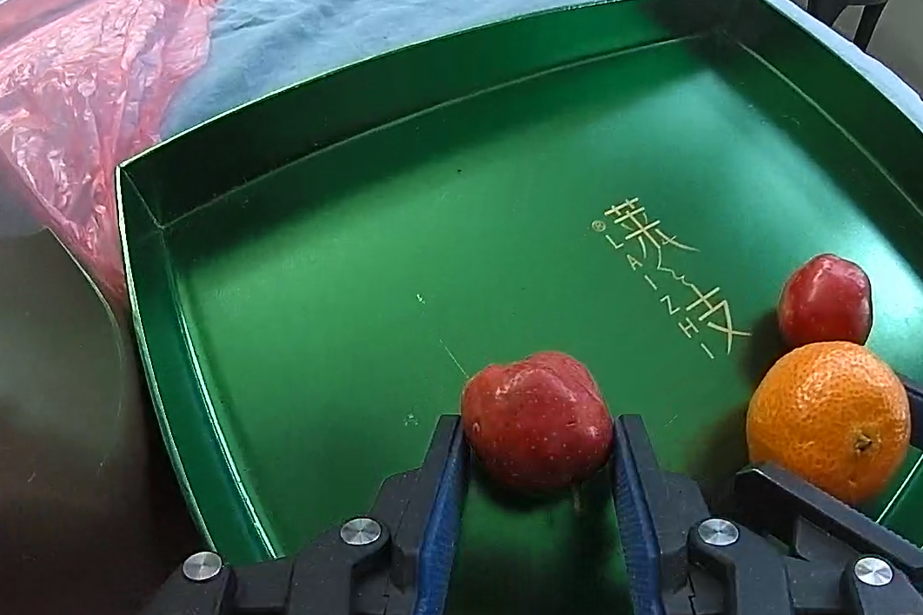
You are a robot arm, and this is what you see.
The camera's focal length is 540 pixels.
Suppose you trimmed away the right half of the picture. Would most of the held mandarin at [828, 420] remain?
[A] no
[B] yes

[A] no

Would the left arm have the shorter reach to the held mandarin at [828, 420], if arms stood at the photo's left and right edges?
[A] no
[B] yes

[A] no

